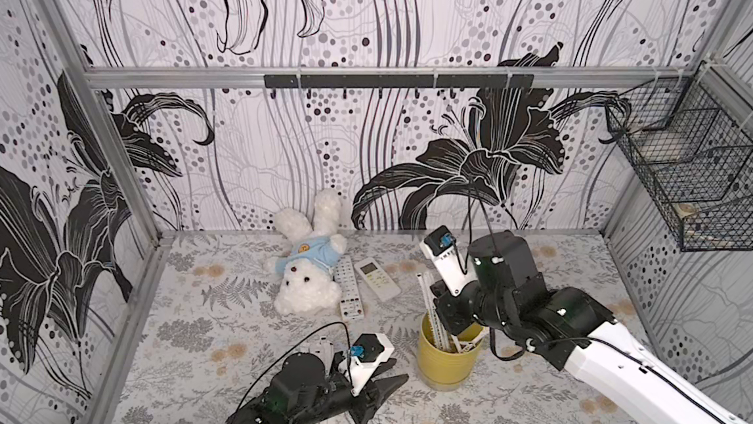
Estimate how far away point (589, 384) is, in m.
0.514
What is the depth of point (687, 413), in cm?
44.4
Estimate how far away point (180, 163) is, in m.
1.112
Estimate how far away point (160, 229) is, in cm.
125.9
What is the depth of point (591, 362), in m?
0.492
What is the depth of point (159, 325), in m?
1.070
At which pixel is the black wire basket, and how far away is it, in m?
(714, 164), 0.907 m
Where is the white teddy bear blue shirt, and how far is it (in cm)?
(309, 283), 102.2 cm
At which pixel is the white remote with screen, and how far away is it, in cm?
(373, 275), 113.4 cm
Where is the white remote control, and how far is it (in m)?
(348, 300), 1.080 m
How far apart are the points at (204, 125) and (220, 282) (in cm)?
35.8
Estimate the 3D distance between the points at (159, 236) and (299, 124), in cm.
50.4
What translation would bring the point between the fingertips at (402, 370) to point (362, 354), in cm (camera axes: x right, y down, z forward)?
-6.5, -4.3, -11.4
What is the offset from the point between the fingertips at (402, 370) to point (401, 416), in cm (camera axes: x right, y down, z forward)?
1.4, 12.1, 16.4
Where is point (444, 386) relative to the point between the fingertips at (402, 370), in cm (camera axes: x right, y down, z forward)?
10.1, 6.8, 18.7
